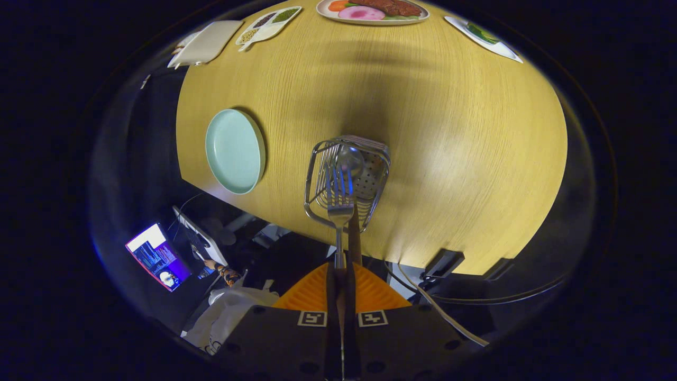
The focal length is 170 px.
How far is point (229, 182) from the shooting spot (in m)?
0.370

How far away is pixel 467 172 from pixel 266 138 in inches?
13.68

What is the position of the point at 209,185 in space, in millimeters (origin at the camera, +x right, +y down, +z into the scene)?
(-424, -44, 431)

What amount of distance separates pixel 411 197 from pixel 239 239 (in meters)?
1.258

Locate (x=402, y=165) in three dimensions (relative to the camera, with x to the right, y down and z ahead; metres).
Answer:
(0.085, -0.052, 0.235)

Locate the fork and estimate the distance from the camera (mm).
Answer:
[339, 209], 167 mm

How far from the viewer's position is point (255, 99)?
0.823 feet

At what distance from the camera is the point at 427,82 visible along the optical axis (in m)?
0.165

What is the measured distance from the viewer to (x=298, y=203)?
0.335 meters

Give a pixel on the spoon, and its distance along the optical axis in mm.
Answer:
[350, 160], 231 mm

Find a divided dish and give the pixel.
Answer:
[268, 24]

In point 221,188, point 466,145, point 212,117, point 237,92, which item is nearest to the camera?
point 466,145

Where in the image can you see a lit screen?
(156,257)

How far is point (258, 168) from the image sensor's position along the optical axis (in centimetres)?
32.0

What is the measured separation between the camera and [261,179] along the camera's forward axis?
337 mm

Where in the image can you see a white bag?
[227, 318]

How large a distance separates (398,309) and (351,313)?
0.080 feet

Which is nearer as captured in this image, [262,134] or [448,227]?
[448,227]

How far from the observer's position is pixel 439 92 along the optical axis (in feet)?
0.547

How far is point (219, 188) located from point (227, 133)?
209 mm

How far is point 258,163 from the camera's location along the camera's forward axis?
314 mm

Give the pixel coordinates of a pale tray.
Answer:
(207, 42)

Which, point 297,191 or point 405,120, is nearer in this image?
point 405,120
